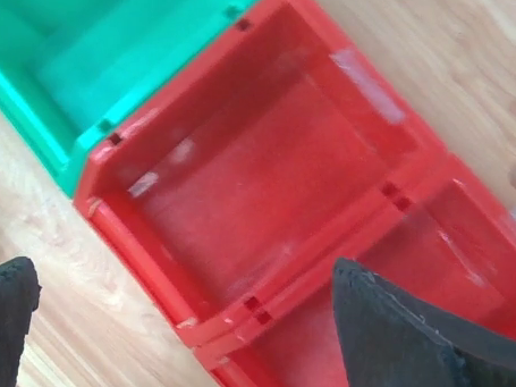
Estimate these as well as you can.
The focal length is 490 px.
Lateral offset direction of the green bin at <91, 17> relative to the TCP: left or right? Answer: left
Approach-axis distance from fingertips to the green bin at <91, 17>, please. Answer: 23.8 centimeters
